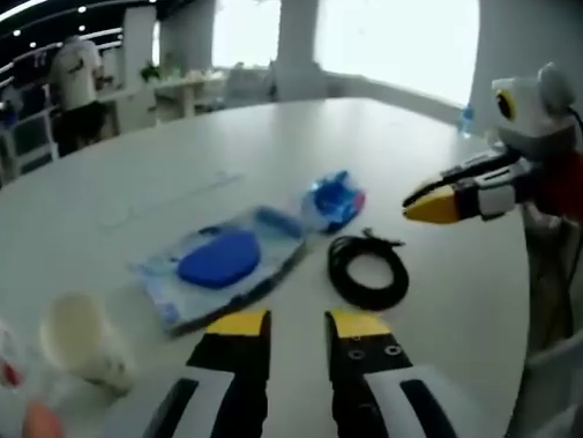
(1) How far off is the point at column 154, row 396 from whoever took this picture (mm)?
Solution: 146 mm.
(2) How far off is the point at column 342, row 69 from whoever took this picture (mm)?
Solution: 2233 mm.
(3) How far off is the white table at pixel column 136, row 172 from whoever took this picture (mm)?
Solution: 474 mm.
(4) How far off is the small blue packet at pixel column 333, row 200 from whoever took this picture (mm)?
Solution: 398 mm.
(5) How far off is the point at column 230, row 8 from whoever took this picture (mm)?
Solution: 2826 mm.
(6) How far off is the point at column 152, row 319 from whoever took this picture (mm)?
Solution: 212 mm.
